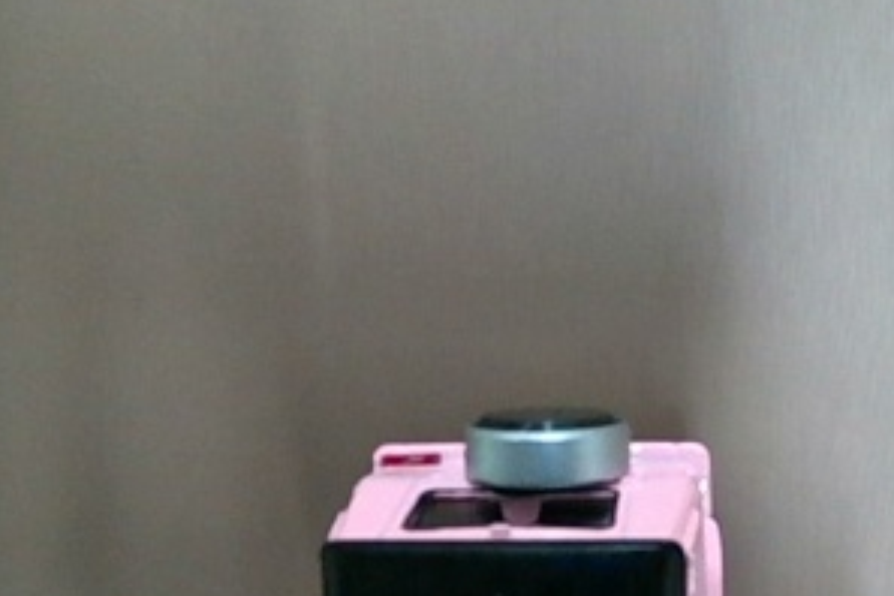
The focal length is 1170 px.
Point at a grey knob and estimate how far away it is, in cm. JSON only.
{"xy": [546, 450], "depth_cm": 13.9}
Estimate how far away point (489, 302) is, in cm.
17.7
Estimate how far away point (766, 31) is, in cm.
17.1
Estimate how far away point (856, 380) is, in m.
0.174
